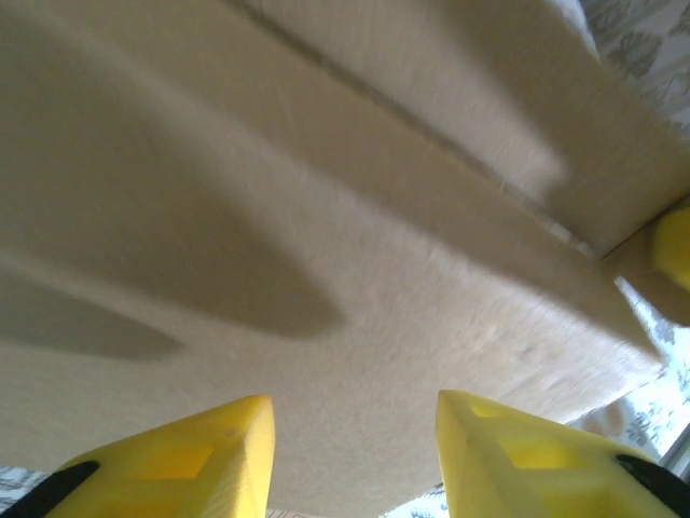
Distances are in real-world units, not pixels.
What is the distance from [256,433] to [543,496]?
0.163 ft

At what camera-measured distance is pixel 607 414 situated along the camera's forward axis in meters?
0.35

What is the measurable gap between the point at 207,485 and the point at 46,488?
0.02 m

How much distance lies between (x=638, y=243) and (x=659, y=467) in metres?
0.09

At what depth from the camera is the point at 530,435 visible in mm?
70

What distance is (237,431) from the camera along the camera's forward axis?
74 millimetres

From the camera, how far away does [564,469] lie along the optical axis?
0.06m

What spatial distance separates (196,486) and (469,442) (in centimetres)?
4.3

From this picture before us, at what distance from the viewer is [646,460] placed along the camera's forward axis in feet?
0.21

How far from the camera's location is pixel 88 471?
0.204 ft

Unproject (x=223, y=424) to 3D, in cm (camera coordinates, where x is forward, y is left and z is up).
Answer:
(7.6, 2.3, -3.0)

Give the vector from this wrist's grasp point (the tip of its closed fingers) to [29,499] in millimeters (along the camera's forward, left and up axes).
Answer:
(-37, 45, 2)

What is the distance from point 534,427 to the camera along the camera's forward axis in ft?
0.24

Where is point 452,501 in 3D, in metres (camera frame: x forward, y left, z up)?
(0.082, -0.020, -0.047)

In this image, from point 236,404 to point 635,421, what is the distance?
41.5 cm

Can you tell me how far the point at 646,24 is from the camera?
0.58 metres

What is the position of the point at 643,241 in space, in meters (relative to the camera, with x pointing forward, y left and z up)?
(0.126, -0.089, 0.006)

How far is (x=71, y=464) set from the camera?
0.06 meters
